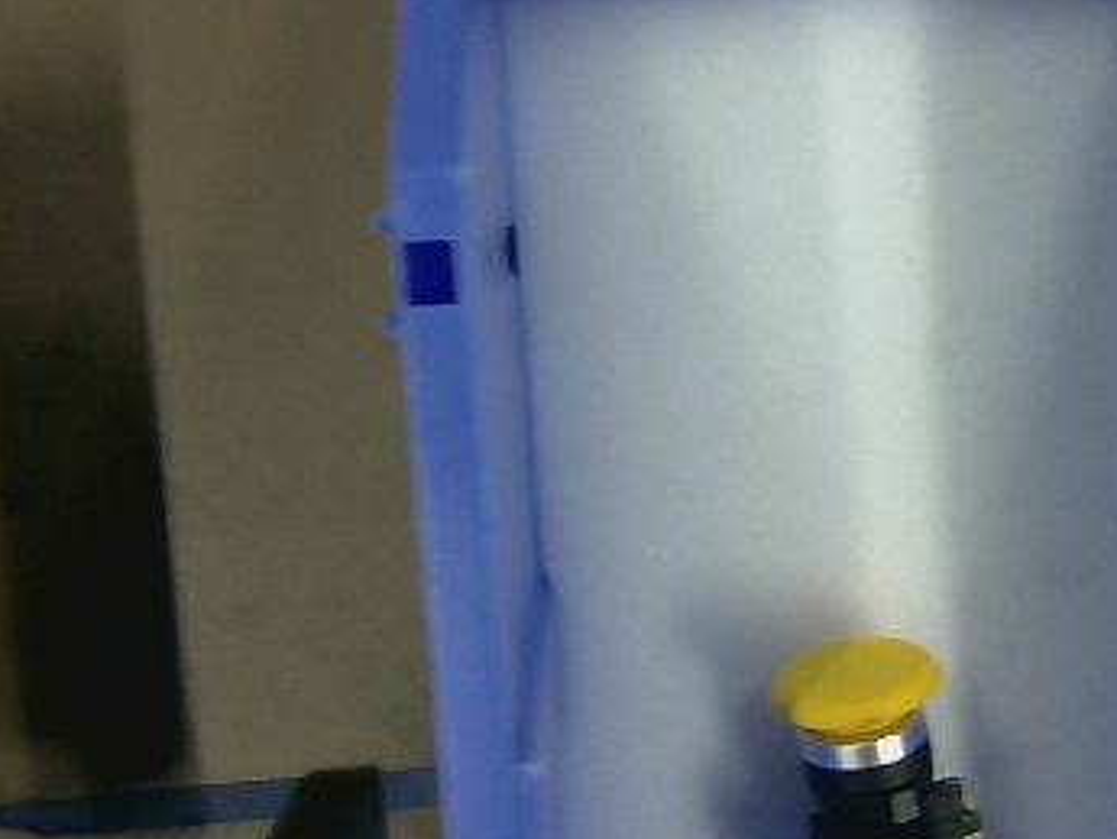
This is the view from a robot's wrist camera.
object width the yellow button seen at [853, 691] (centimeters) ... 3.7
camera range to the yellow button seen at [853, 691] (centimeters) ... 32.9
